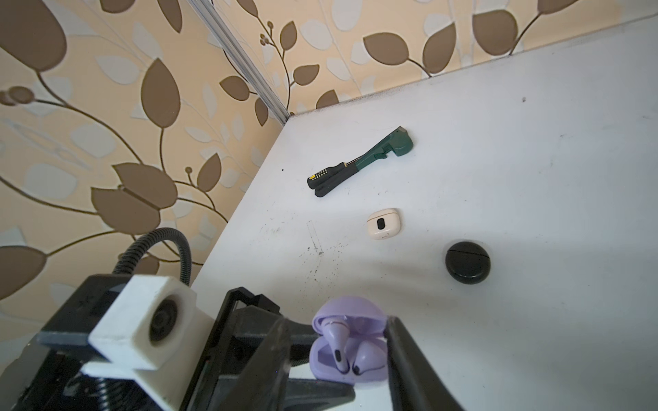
With a tolerance of 0.9 in, is the gripper pointed at the lilac earbud at <371, 357>? (yes/no) no
Work out how far the gripper fingertips are from the lilac charging case at <357, 310>. 1.7 in
Distance from the jaw tips to the lilac earbud at <371, 357> along the approach axis? 0.6 in
